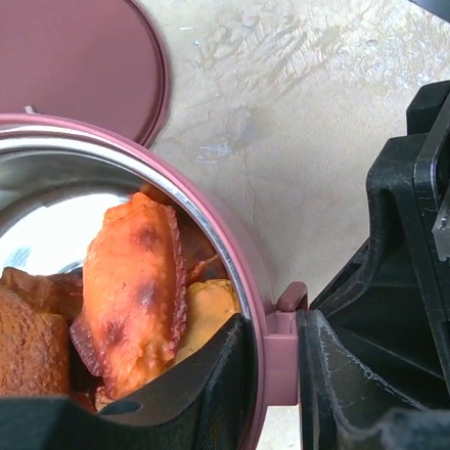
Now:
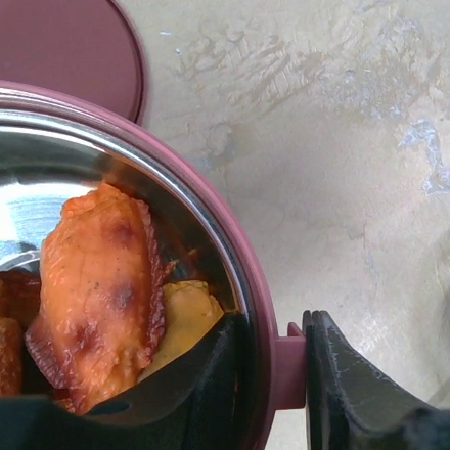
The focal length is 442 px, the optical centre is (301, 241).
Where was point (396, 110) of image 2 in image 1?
[425, 77]
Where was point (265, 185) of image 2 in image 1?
[284, 166]
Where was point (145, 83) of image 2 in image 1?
[168, 77]
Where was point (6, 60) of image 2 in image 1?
[50, 70]
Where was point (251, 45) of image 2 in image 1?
[266, 28]
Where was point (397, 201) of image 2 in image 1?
hidden
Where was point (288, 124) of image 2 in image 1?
[306, 102]
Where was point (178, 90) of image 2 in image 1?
[198, 80]
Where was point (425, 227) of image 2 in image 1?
out of view
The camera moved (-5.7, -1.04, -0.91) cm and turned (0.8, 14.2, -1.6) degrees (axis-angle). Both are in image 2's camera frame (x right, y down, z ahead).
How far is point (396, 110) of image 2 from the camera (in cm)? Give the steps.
Same point in image 1: (425, 77)
Lens distortion: small
With the camera's turn undone = (425, 77) rotated by (-0.8, -14.2, 1.6) degrees = (316, 92)
Shift in x = 316 - 396 = -80 px
Pixels from centre = 316 - 301 = 15 px
Depth = (focal length * move right - pixels from centre * move ahead) / shift = (442 * (-5.7) - 15 * (-0.91)) / (-80) = (-2519.4 - (-13.65)) / (-80) = -2505.75 / (-80) = 31.3 cm
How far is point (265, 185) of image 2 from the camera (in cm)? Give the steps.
Same point in image 1: (284, 166)
Lens distortion: small
With the camera's turn undone = (284, 166) rotated by (-0.8, -14.2, 1.6) degrees = (173, 167)
Shift in x = 173 - 265 = -92 px
Pixels from centre = 173 - 301 = -128 px
Depth = (focal length * move right - pixels from centre * move ahead) / shift = (442 * (-5.7) - (-128) * (-0.91)) / (-92) = (-2519.4 - 116.48) / (-92) = -2635.88 / (-92) = 28.7 cm
